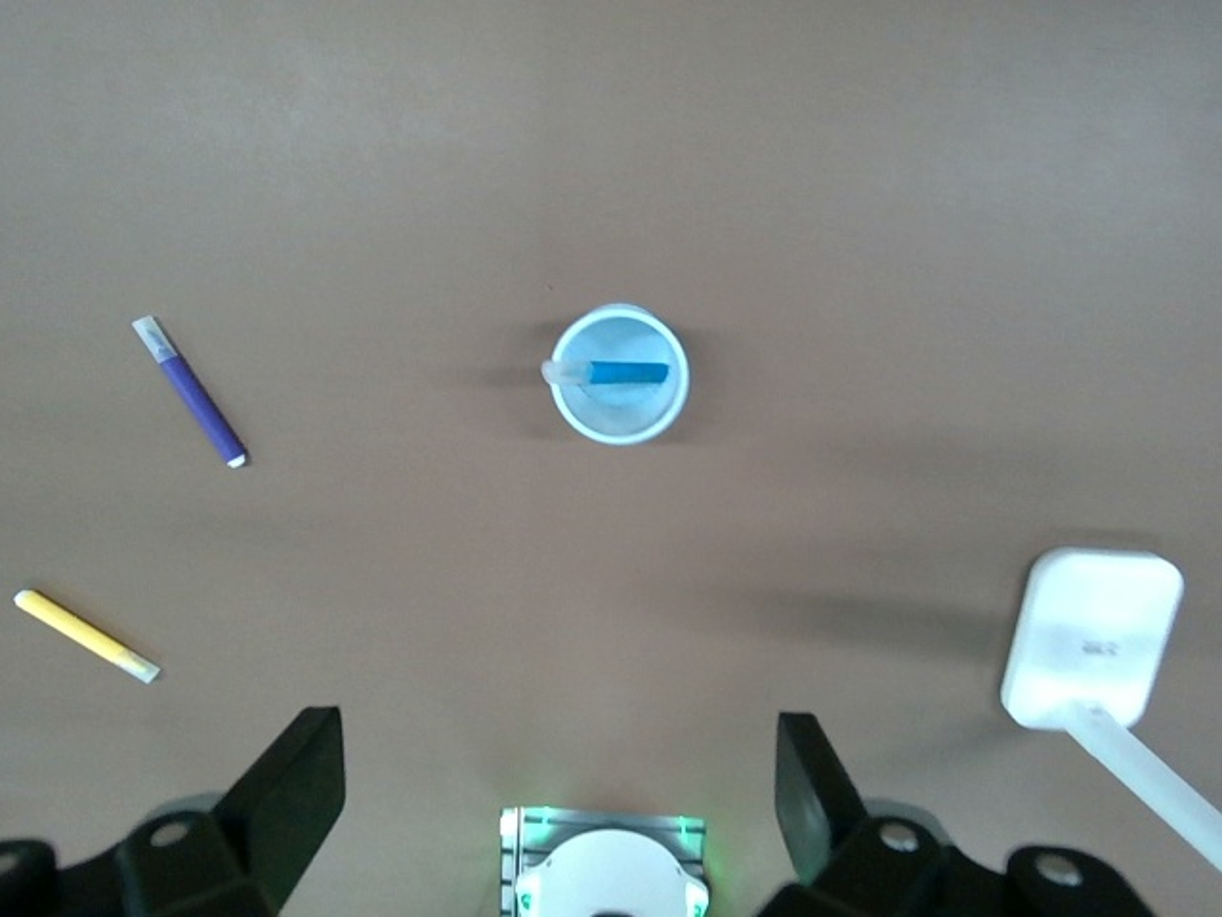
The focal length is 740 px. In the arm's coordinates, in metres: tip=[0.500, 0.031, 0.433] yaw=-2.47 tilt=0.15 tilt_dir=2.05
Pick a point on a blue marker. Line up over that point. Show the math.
Blue marker: pixel (627, 371)
Spot straight below the gripper: (611, 397)
Offset right in the image ≈ 0.013 m
Offset up in the image ≈ 0.024 m
Image right, in the arm's axes = (cos(yaw), sin(yaw)) = (cos(-2.47), sin(-2.47)) = (-0.783, -0.622)
Image up, in the arm's axes = (-sin(yaw), cos(yaw)) = (0.622, -0.783)
Move = offset right × image right + offset up × image up = 0.013 × (-0.783, -0.622) + 0.024 × (0.622, -0.783) = (0.005, -0.027) m
New position = tip + move = (0.500, 0.031) + (0.005, -0.027) = (0.505, 0.004) m
Distance to move = √(0.005² + (-0.027)²) = 0.027 m
Already lined up (within 0.02 m)? 0.027 ≥ 0.02, so no
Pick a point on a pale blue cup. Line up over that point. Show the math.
Pale blue cup: pixel (623, 425)
Spot straight below the gripper: (611, 397)
Offset right in the image ≈ 0.010 m
Offset up in the image ≈ -0.012 m
Image right, in the arm's axes = (cos(yaw), sin(yaw)) = (cos(-2.47), sin(-2.47)) = (-0.783, -0.622)
Image up, in the arm's axes = (-sin(yaw), cos(yaw)) = (0.622, -0.783)
Move = offset right × image right + offset up × image up = 0.010 × (-0.783, -0.622) + (-0.012) × (0.622, -0.783) = (-0.015, 0.003) m
New position = tip + move = (0.500, 0.031) + (-0.015, 0.003) = (0.485, 0.034) m
Distance to move = √((-0.015)² + 0.003²) = 0.015 m
Already lined up (within 0.02 m)? 0.015 < 0.02, so yes
